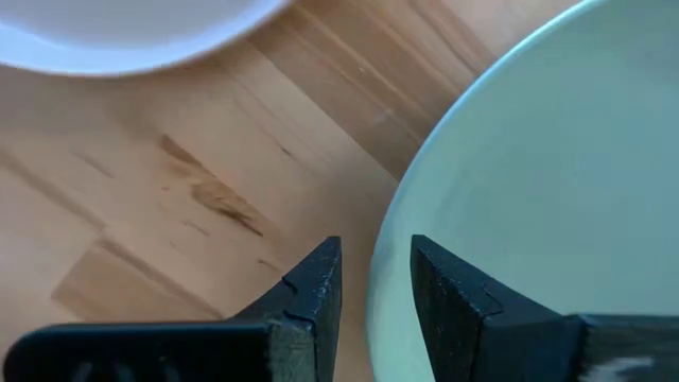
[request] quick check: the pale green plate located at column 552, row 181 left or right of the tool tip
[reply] right
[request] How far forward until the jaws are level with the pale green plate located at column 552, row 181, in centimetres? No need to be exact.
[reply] about 2 centimetres
